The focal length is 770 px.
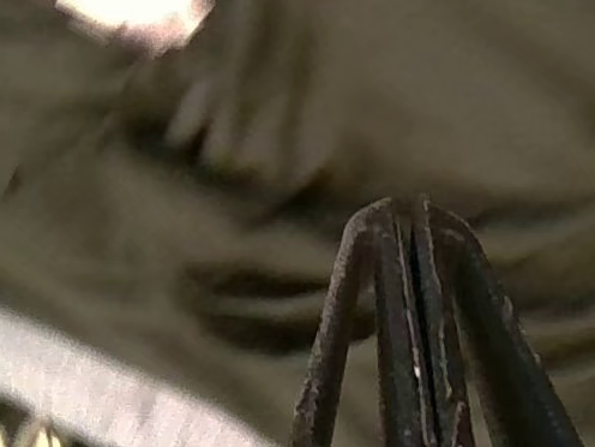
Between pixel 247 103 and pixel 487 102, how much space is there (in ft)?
0.22

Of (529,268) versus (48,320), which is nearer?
(529,268)

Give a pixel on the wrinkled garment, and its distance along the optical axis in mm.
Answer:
[528, 37], 192 mm

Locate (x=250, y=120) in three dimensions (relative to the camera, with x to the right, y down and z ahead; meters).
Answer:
(-0.013, -0.029, 0.221)

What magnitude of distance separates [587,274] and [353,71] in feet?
0.28

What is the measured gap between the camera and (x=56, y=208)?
25.2 cm

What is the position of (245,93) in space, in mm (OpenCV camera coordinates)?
(-14, -37, 218)

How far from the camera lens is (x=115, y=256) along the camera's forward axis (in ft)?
0.82

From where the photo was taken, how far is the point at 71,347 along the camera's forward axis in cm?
27.9

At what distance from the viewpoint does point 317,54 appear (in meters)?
0.21

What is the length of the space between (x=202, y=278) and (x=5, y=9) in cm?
9.7

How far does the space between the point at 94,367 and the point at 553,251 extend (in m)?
0.17

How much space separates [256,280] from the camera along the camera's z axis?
0.806 ft

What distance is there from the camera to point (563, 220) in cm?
20.7

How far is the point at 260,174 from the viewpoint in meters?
0.23

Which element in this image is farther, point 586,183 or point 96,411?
point 96,411

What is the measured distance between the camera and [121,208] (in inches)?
9.50

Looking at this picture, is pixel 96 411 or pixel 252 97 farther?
pixel 96 411
